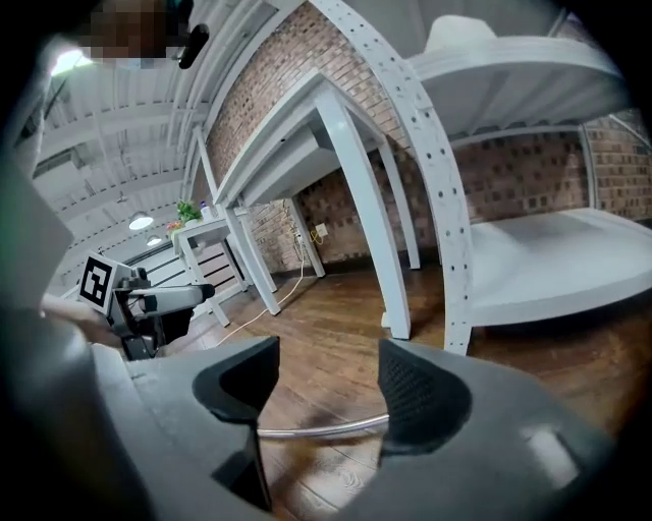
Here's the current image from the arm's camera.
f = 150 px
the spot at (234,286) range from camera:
192.0 centimeters
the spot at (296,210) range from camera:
111.3 centimeters
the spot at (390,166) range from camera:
64.8 centimeters
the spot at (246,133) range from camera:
115.5 centimeters
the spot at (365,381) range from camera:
33.6 centimeters
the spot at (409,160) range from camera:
64.0 centimeters
